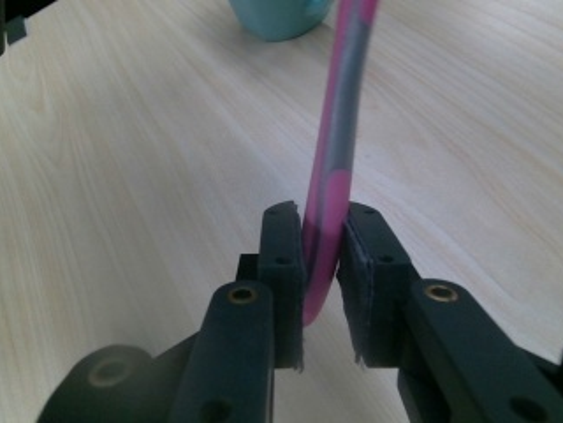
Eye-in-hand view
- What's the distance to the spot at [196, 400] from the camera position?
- 47 millimetres
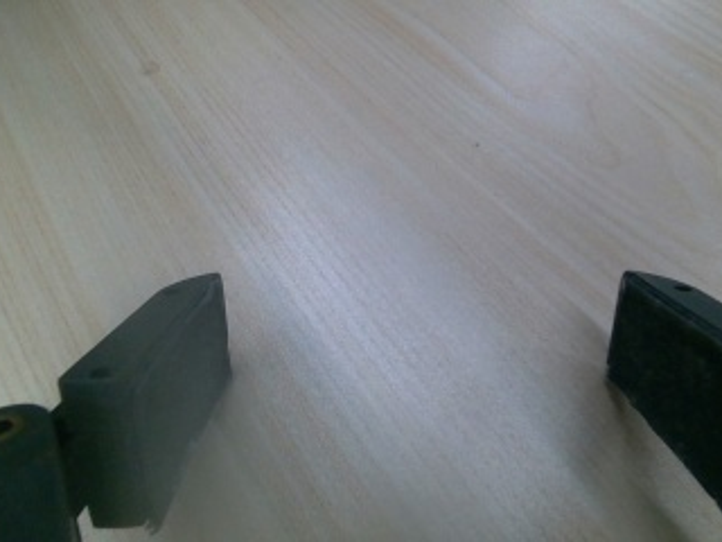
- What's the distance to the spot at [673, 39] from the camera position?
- 150 millimetres
